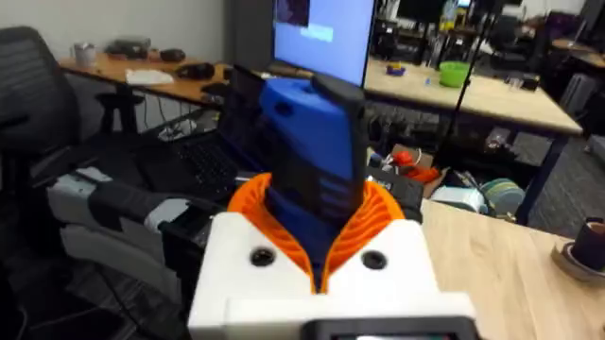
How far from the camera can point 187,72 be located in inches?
74.43

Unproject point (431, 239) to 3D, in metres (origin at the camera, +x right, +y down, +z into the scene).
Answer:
(0.277, 0.165, 0.766)

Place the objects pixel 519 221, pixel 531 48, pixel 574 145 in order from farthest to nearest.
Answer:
pixel 531 48 → pixel 574 145 → pixel 519 221

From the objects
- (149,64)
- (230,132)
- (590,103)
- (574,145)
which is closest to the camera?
(230,132)

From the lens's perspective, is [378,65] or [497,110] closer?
[497,110]

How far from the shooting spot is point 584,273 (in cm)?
69.5

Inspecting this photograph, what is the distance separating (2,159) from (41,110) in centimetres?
32.3

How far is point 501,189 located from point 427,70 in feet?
6.61

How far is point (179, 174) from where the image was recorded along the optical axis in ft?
2.79

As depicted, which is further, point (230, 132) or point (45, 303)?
point (45, 303)

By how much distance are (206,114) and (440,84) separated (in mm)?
2139

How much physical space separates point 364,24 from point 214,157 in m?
0.86

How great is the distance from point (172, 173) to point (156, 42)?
7.292 ft

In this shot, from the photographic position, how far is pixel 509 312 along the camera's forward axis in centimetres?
61.1

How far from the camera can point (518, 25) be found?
5.77 m

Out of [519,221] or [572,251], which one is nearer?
[572,251]

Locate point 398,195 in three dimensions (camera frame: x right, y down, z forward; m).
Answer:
(0.213, 0.070, 0.802)

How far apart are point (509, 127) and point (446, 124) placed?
75.6 cm

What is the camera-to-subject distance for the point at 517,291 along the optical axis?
66.2 cm

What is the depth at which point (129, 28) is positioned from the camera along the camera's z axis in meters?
2.41

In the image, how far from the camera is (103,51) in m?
2.20

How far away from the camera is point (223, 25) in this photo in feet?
11.48

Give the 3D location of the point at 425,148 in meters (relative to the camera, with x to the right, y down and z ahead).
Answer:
(0.945, -0.129, 2.741)
